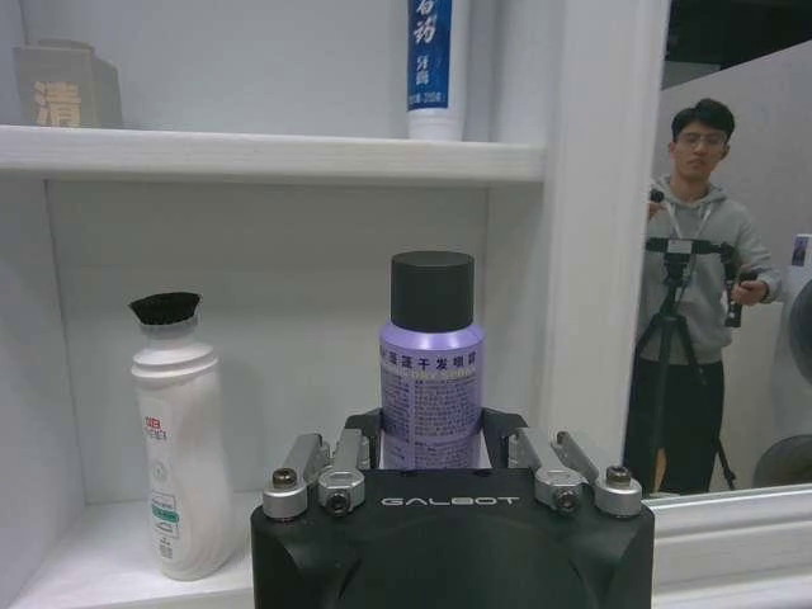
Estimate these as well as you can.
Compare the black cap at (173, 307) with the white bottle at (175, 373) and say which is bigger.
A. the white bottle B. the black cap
A
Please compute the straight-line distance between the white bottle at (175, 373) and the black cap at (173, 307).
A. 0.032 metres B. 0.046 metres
A
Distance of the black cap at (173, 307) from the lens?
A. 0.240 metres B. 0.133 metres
A
